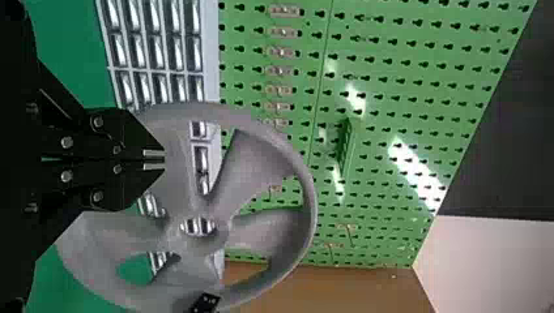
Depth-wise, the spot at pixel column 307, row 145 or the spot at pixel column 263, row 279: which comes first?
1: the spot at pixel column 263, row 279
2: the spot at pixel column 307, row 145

1: the spot at pixel column 263, row 279

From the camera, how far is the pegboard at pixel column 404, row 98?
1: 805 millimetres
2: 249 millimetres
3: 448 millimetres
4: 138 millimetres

1: 805 millimetres

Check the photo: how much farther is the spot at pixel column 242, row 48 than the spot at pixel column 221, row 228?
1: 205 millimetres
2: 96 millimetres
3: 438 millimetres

3: 438 millimetres

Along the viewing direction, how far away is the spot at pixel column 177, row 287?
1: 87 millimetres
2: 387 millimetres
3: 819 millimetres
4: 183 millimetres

2: 387 millimetres

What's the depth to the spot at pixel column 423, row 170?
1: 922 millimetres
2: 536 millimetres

1: 922 millimetres

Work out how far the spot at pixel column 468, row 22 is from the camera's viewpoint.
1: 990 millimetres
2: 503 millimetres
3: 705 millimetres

3: 705 millimetres

